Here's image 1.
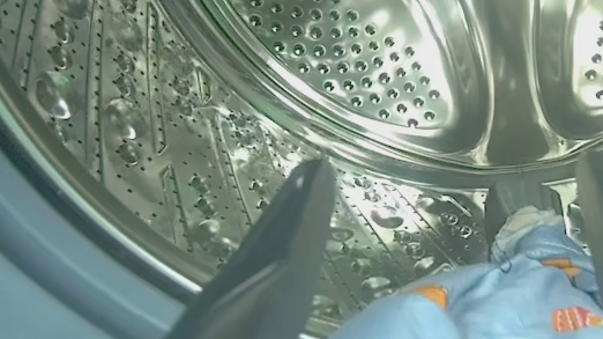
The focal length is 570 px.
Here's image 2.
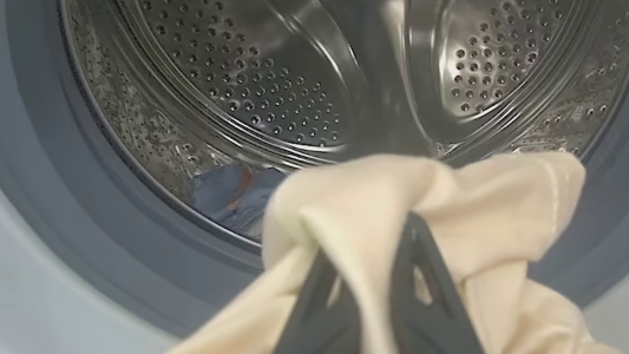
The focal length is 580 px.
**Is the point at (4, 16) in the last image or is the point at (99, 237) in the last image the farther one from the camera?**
point at (99, 237) in the last image

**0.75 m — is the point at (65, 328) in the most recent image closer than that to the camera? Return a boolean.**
true

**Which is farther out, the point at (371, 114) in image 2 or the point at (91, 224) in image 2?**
point at (371, 114) in image 2

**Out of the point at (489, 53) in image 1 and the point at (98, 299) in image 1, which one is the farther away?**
point at (489, 53) in image 1

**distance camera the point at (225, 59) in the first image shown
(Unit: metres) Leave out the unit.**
0.492

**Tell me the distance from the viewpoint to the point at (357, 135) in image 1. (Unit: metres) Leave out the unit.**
0.509

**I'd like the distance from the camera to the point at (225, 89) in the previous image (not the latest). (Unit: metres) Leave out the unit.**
0.476

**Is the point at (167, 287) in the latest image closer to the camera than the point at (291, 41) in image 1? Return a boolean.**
true

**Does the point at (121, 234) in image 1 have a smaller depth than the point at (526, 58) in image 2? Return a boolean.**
true

